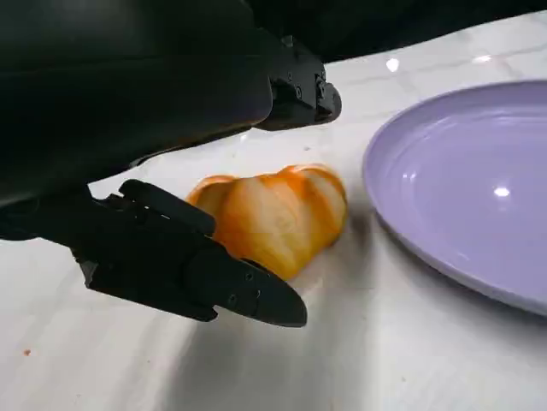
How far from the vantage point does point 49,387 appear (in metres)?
0.169

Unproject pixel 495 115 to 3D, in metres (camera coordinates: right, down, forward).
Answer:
(0.153, -0.065, 0.235)

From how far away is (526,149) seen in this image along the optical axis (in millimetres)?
213

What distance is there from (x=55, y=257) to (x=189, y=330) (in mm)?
147

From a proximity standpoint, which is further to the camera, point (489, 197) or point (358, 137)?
point (358, 137)

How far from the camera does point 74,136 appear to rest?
0.184 ft

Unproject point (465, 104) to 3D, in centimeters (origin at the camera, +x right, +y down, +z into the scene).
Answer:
(13.4, -7.4, 23.8)

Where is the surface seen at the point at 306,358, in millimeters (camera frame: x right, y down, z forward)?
(13, 69, 152)

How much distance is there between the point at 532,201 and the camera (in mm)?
185

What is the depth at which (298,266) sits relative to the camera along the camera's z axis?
173 millimetres

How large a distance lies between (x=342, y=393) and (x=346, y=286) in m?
0.054

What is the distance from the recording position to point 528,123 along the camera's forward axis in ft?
0.741

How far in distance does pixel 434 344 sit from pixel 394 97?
258mm

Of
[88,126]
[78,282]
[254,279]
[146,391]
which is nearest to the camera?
[88,126]

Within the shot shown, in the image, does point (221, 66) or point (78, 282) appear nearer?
point (221, 66)

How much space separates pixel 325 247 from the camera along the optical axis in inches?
7.49

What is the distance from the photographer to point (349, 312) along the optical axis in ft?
0.540

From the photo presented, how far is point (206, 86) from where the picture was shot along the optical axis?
7.3 centimetres

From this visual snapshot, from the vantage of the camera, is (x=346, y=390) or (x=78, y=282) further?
(x=78, y=282)

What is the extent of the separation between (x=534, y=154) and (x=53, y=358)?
0.307m

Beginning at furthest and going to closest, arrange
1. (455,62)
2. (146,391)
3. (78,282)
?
(455,62), (78,282), (146,391)

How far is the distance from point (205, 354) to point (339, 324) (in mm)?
67

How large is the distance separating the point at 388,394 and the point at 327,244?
0.082 metres
